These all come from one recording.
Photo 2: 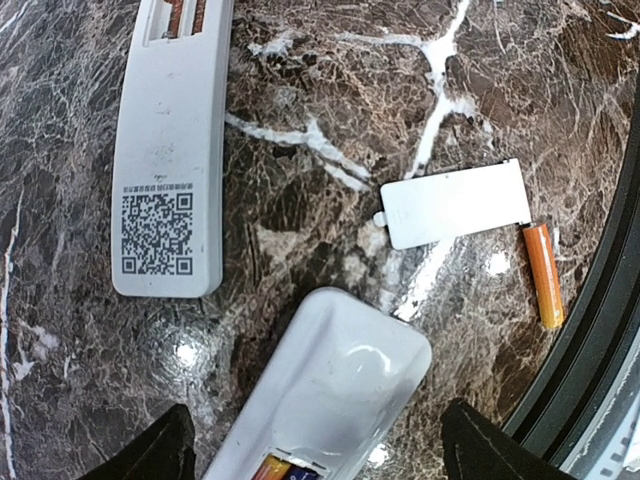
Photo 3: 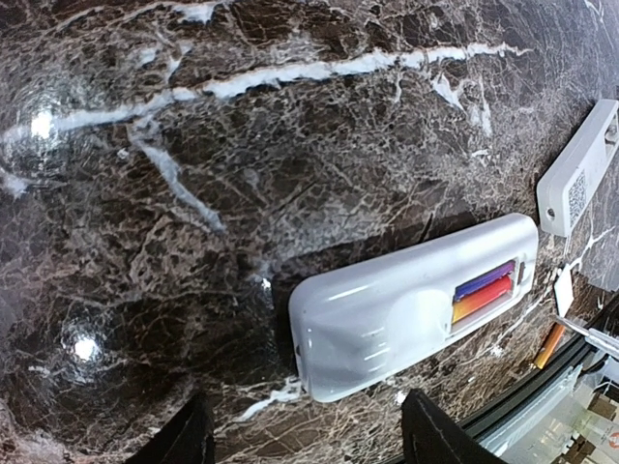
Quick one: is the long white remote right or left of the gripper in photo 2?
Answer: left
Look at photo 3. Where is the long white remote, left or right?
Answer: right
